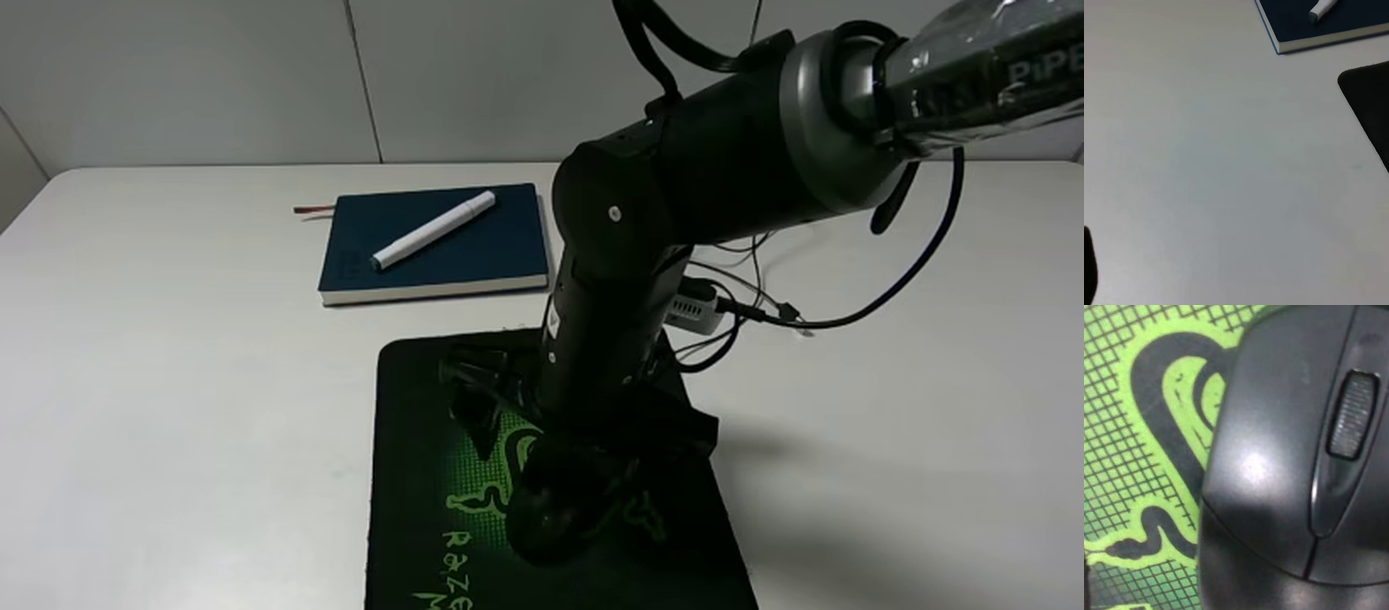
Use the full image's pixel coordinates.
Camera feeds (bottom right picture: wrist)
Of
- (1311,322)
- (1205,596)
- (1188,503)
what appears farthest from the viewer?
(1188,503)

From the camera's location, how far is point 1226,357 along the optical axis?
5.33 inches

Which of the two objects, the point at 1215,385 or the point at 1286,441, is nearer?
the point at 1286,441

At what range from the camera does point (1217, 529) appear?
12.4 centimetres

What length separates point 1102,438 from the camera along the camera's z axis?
154 millimetres

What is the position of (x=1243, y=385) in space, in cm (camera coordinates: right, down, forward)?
(0.2, -1.6, 11.6)

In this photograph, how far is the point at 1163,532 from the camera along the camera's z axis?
16.5 centimetres

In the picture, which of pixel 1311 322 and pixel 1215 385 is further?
pixel 1215 385

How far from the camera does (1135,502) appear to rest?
0.532ft

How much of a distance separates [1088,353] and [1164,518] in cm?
5.4

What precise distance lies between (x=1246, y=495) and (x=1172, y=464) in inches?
1.60

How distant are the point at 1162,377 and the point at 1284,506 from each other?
5.2cm

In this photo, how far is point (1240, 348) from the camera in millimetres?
117

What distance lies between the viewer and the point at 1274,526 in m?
0.118

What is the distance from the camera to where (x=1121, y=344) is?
0.459 ft

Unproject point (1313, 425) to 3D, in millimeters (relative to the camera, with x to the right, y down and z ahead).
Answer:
(17, -7, 113)

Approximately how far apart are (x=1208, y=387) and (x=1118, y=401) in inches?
1.06
